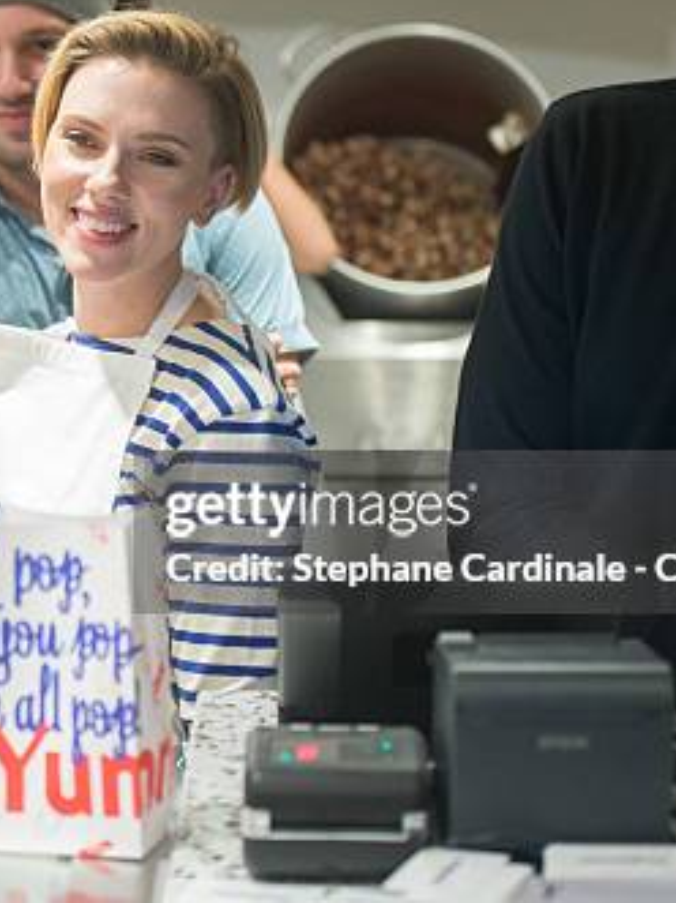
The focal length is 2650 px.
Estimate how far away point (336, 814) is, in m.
1.783
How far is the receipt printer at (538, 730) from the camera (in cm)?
177.5
